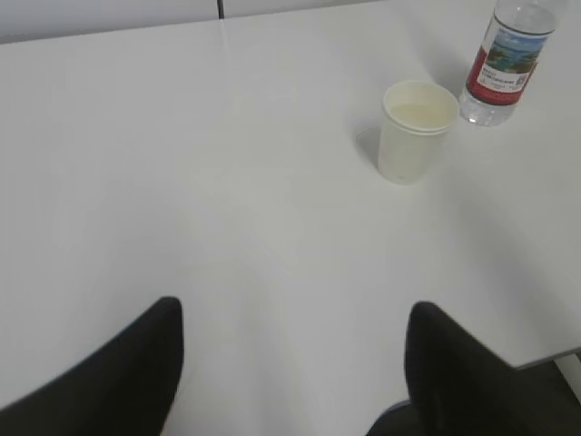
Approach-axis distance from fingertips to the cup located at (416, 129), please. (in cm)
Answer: about 29.5 cm
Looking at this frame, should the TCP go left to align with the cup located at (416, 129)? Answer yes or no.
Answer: no
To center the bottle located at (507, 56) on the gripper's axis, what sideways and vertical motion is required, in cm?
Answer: 21.4 cm right and 4.7 cm up
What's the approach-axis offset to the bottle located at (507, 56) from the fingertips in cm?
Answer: about 37.6 cm
